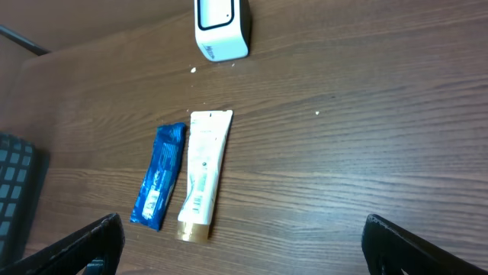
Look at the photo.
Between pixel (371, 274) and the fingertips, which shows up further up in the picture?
the fingertips
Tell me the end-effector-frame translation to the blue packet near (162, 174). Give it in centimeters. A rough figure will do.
left: 13 centimetres, down: 16 centimetres, forward: 27 centimetres
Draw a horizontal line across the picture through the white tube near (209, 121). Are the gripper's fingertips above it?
no
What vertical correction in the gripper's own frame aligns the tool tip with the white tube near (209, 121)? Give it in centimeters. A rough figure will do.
down: 8 centimetres
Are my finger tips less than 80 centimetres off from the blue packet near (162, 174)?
yes
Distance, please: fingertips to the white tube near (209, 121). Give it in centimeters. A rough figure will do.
34 centimetres
